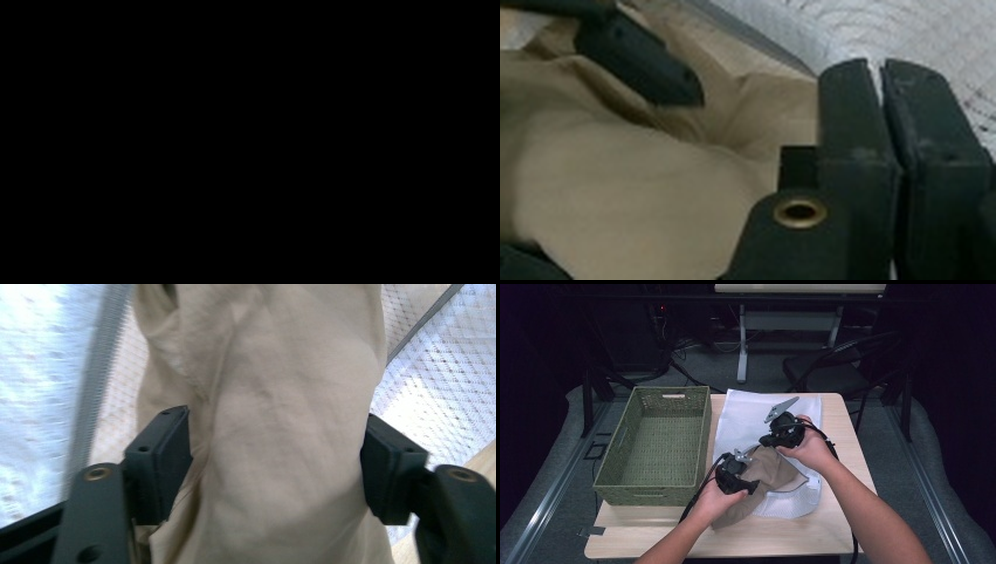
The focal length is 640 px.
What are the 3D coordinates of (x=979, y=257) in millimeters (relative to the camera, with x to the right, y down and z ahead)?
(26, 13, 69)

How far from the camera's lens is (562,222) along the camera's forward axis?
0.597 feet

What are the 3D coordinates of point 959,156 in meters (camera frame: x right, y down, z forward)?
(0.026, 0.002, 0.077)

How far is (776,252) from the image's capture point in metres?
0.07

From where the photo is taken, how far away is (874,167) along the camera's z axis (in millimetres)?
79

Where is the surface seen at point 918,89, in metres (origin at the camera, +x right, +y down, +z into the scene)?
(0.026, -0.008, 0.096)

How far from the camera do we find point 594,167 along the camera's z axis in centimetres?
19.1

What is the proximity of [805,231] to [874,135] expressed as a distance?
21 millimetres

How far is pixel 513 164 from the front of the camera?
194mm

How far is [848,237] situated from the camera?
0.07 metres

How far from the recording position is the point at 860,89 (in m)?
0.10

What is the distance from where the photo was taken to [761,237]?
7.0 cm

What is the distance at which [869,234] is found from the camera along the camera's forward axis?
8.2 centimetres
